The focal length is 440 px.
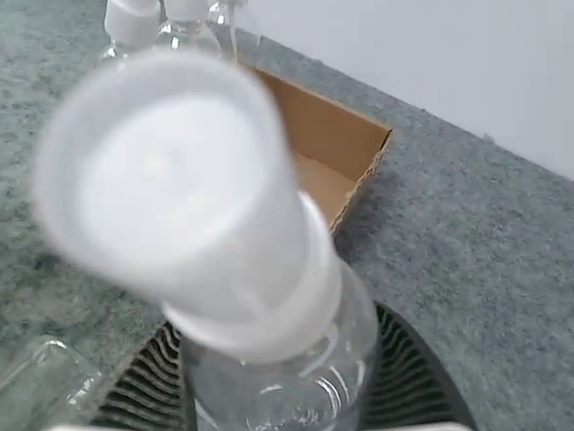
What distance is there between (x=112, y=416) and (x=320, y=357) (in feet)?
0.134

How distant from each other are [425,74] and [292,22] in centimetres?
17.9

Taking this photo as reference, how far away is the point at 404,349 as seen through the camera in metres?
0.099

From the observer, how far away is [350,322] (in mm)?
96

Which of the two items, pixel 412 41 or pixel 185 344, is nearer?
pixel 185 344

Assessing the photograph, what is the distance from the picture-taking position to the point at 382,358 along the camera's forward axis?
0.328 ft

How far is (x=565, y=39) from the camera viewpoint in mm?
392

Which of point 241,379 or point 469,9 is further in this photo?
point 469,9

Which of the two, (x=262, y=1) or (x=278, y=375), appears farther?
(x=262, y=1)

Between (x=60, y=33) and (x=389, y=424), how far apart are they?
53.7 centimetres

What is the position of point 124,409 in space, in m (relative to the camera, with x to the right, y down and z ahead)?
(-0.030, 0.036, 0.084)

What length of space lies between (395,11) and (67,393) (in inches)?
17.80

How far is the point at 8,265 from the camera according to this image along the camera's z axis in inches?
10.29

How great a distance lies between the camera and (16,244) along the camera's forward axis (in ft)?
0.891

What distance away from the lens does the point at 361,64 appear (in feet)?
1.714

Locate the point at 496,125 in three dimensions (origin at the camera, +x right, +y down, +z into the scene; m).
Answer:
(0.227, -0.098, 0.470)

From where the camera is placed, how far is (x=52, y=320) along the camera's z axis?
243 millimetres

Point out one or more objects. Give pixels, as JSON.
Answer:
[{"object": "capped bottle", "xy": [198, 194]}]
